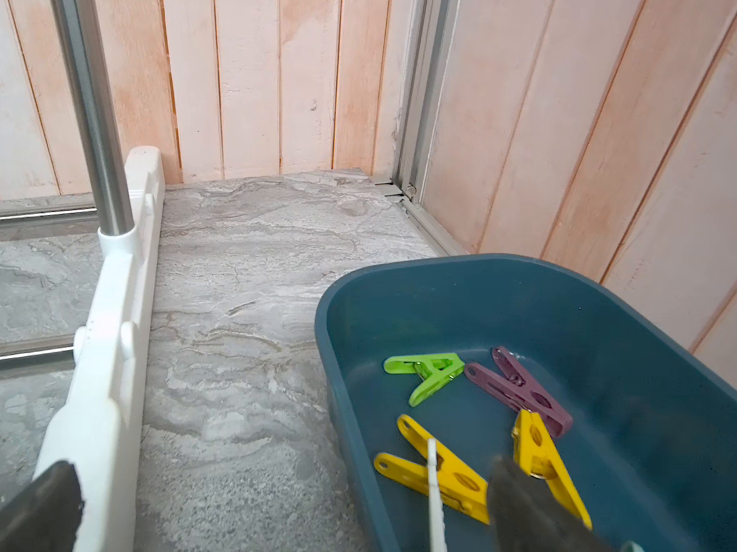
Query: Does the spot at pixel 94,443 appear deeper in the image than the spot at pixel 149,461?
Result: no
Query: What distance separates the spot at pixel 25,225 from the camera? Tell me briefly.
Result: Estimated at 33.7 cm.
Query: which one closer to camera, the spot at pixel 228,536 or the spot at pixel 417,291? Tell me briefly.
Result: That would be the spot at pixel 228,536.
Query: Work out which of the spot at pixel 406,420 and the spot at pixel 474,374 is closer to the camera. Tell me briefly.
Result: Pretty sure it's the spot at pixel 406,420.
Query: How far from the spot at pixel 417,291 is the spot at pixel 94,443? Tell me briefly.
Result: Around 18.3 cm, point to point.
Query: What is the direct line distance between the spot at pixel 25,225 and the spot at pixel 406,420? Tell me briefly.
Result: Around 36.9 cm.
